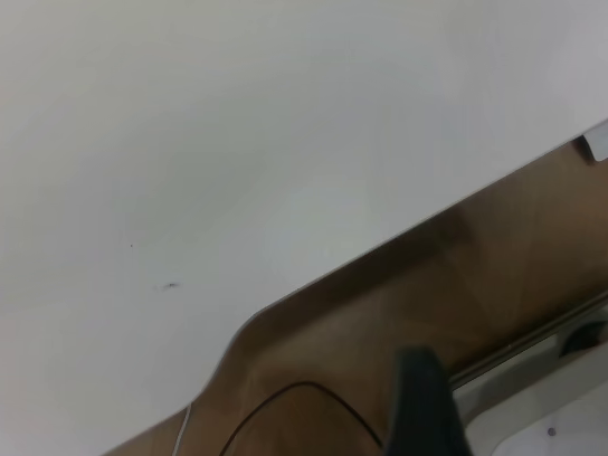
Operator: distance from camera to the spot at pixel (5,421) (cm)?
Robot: 34.9 centimetres
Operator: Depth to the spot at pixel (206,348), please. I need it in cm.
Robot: 36.0 centimetres
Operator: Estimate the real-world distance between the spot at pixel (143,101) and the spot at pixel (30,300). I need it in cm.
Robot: 12.7 centimetres
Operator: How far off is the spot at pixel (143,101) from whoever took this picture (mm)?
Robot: 395 millimetres
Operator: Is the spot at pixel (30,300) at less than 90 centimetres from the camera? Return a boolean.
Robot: true
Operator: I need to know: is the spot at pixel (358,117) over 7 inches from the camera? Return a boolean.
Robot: true
